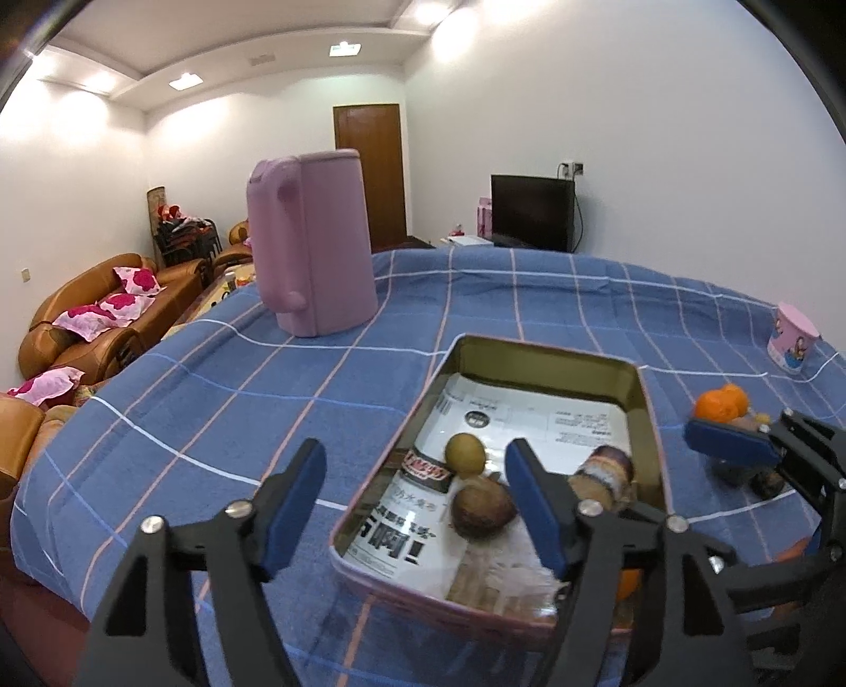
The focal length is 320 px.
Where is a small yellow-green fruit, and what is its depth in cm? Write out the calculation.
Pixel: (466, 452)
Endpoints: (444, 456), (486, 456)
Span in the image = 486 - 444 = 42 px
True span ≈ 2.5 cm
Distance = focal length × true span / span in the image = 320 × 2.5 / 42 = 19.0 cm
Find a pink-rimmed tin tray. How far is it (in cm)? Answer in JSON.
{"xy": [652, 423], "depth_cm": 15.5}
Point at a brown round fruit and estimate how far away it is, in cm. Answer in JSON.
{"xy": [484, 510], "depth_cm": 13.5}
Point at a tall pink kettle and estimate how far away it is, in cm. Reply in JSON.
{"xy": [312, 243], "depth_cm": 31.9}
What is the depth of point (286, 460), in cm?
20.2
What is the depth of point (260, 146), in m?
3.039
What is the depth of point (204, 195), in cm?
307.4
